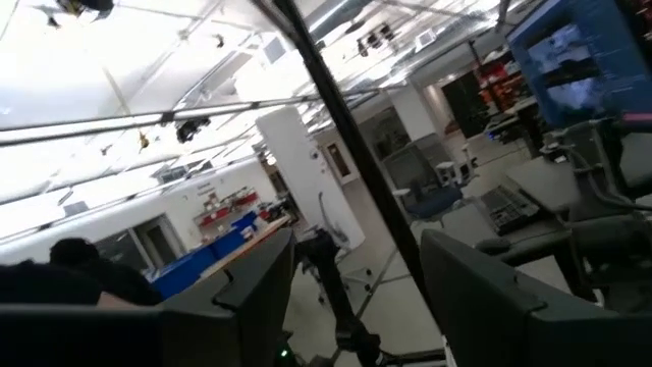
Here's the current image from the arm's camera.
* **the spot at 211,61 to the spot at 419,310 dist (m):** 3.45
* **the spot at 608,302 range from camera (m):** 0.35
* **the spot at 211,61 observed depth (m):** 3.87
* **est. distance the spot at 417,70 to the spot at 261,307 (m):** 5.34
